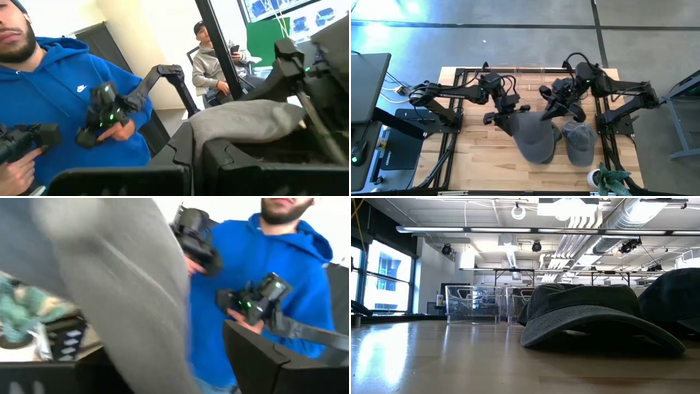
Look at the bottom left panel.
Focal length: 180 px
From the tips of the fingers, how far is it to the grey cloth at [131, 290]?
2.2in
